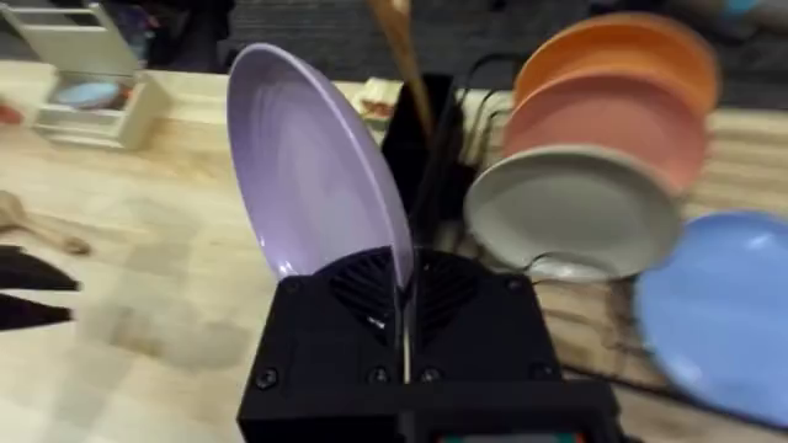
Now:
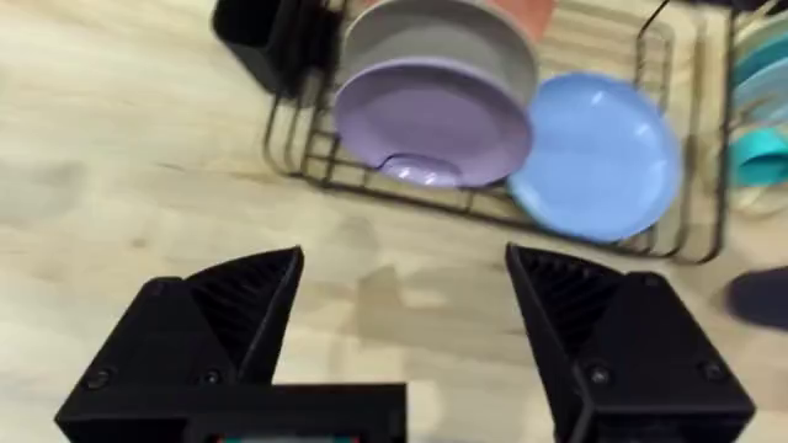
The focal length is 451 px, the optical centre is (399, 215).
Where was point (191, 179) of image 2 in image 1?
hidden
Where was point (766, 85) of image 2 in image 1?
out of view
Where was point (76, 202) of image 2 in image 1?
[237, 345]
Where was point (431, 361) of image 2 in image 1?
out of view
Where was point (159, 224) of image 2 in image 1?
hidden
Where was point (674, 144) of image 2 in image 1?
out of view
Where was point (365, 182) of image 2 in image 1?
hidden
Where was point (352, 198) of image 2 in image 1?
hidden
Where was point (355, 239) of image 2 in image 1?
hidden
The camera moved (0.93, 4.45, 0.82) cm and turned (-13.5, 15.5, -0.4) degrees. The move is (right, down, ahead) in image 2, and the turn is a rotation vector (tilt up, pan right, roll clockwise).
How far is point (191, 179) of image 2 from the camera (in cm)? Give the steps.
Same point in image 1: hidden, so can't triangulate
Depth ≈ 46.7 cm
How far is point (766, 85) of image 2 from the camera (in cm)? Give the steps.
Same point in image 1: out of view, so can't triangulate
Depth ≈ 45.1 cm
